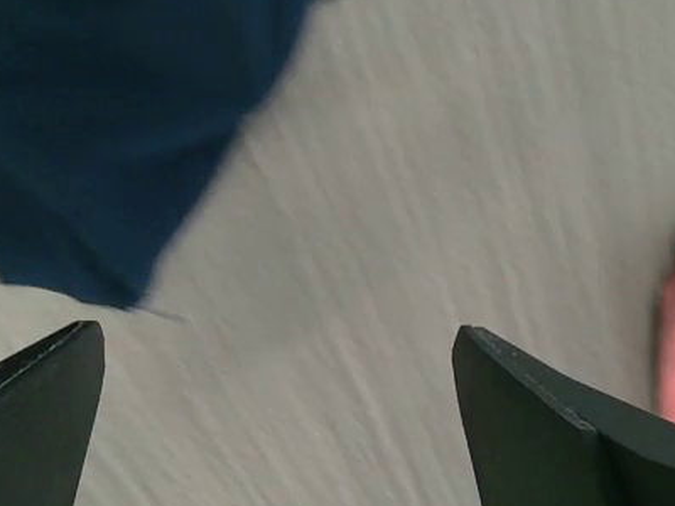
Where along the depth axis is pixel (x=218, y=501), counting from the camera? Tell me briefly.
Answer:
Estimated at 28.3cm.
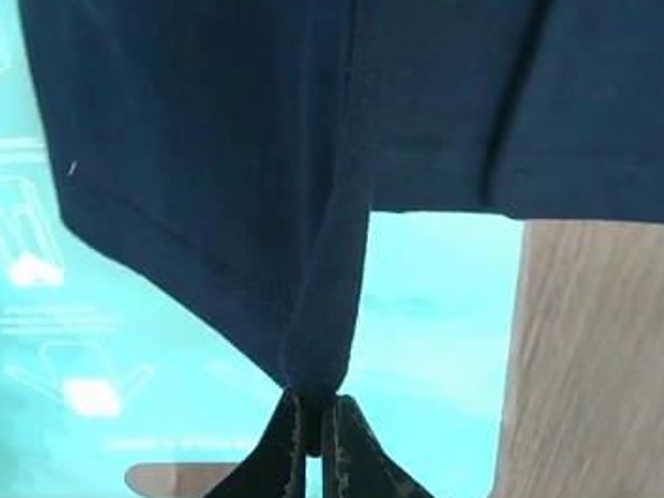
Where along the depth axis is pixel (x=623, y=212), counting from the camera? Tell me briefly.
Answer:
Estimated at 22.6cm.
